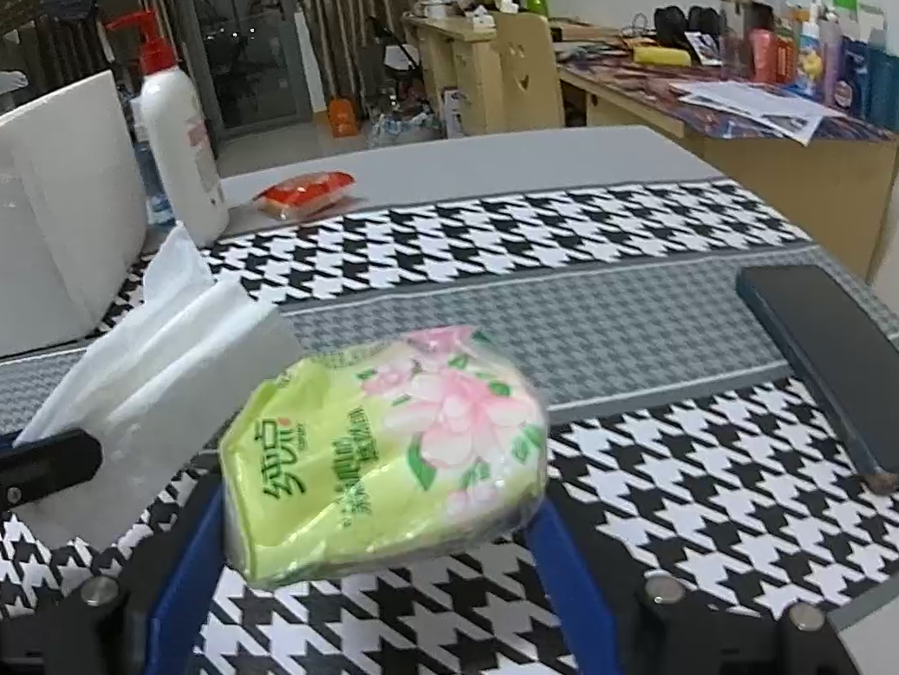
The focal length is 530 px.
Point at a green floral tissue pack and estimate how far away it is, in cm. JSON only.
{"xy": [381, 454], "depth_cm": 10.9}
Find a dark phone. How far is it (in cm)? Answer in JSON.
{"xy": [814, 305], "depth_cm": 22.1}
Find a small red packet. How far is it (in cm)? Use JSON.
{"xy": [303, 195], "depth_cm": 40.2}
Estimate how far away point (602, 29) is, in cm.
151.6
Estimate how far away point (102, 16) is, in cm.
253.6
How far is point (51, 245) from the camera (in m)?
0.29
